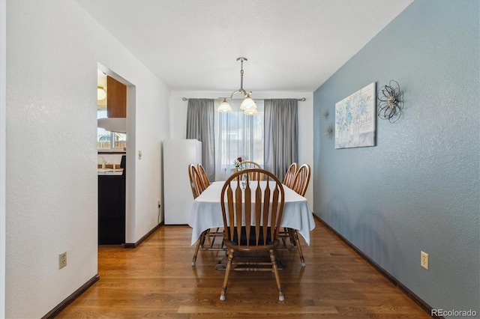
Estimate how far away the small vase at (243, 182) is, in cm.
295.1
